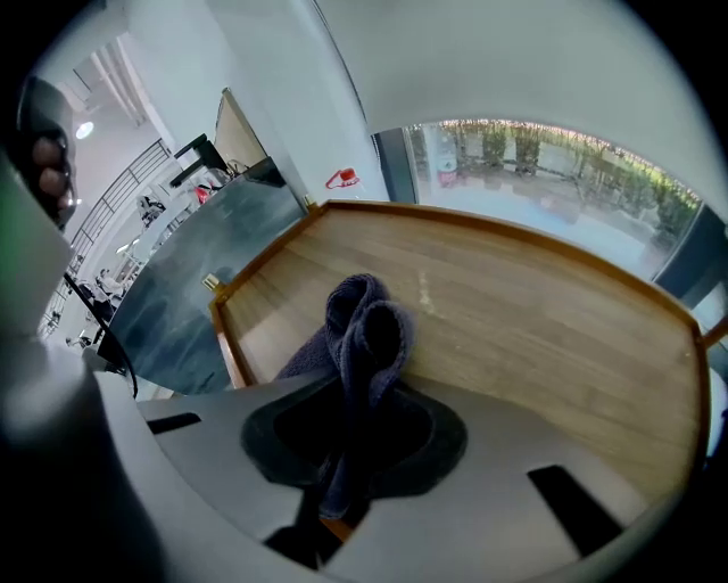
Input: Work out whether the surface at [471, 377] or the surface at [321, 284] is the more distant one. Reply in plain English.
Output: The surface at [321, 284] sits farther back.
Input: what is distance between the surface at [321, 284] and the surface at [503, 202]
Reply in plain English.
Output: roughly 0.630 m
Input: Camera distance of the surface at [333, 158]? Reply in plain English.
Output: The depth is 0.333 m.
